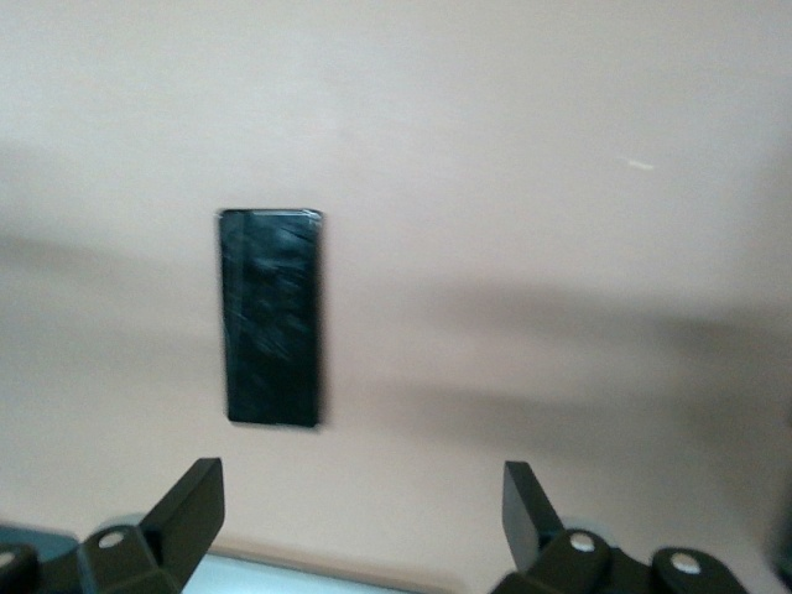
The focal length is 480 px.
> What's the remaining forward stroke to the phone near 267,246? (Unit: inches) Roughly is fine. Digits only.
7
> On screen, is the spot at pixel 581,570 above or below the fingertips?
below
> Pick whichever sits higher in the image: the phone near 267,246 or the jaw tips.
the phone near 267,246
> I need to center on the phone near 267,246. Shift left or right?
left
